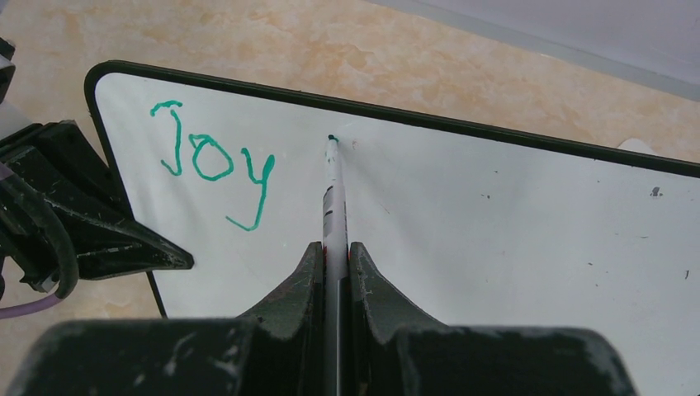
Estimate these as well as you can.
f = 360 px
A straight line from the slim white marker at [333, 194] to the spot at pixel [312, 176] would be 4.7cm long.
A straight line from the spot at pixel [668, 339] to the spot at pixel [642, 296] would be 4.5cm long.
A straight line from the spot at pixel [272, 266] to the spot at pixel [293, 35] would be 31.9cm long.
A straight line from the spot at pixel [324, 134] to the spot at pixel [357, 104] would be 2.4cm long.
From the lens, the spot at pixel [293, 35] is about 44.4cm away.
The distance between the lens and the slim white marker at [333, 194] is 15.7cm.
